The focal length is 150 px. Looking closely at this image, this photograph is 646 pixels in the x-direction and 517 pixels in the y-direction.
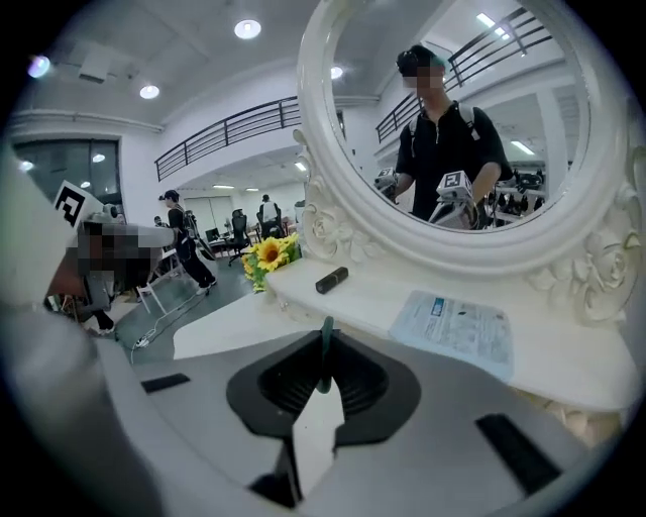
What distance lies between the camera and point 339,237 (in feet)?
1.037

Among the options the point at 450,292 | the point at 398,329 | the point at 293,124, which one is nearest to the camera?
the point at 398,329

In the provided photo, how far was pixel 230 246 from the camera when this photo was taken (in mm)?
3116

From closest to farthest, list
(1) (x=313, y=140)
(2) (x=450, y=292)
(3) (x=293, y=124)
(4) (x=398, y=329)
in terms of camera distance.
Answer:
(4) (x=398, y=329), (2) (x=450, y=292), (1) (x=313, y=140), (3) (x=293, y=124)

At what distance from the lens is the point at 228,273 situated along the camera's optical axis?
278.6 cm

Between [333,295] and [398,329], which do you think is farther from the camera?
[333,295]

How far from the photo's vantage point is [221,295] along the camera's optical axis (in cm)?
203.2

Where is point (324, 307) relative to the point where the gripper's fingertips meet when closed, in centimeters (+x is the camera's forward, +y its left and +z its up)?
(12.5, -0.1, -2.5)

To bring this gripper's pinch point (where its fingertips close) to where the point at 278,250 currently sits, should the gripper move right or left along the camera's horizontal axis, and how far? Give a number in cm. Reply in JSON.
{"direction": "left", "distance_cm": 12.7}

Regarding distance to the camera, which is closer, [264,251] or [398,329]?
[398,329]

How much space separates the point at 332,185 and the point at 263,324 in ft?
1.108

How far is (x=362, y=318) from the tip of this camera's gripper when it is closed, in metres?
0.108

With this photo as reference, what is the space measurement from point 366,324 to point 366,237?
0.504ft

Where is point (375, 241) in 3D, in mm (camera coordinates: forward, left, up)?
(262, -84, 27)

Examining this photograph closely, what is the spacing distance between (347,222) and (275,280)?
0.204 metres

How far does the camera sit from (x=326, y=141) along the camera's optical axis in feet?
0.797

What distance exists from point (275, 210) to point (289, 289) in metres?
3.047

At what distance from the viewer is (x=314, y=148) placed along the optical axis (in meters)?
0.264

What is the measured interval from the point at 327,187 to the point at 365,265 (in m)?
0.170

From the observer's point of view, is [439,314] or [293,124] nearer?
[439,314]

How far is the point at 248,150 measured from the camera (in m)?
2.924

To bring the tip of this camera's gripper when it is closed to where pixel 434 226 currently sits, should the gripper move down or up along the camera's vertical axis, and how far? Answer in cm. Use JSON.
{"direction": "up", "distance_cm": 9.9}

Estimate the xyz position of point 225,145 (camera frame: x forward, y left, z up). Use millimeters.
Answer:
(2848, 2518, 2732)

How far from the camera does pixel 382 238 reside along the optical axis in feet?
0.794

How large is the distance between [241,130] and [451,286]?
181.23 inches

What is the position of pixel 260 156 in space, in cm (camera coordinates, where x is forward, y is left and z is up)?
(305.7, 158.6, 238.6)

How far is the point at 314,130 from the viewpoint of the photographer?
24.6 cm
